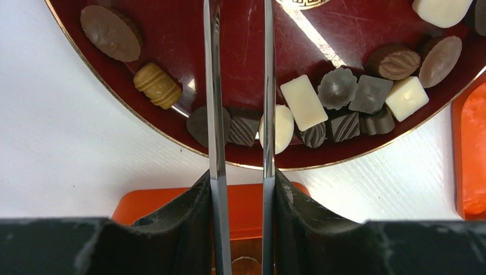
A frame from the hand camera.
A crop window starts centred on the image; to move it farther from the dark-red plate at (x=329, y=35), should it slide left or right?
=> Left
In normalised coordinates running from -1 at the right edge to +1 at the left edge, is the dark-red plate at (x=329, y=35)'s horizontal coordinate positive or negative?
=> Negative
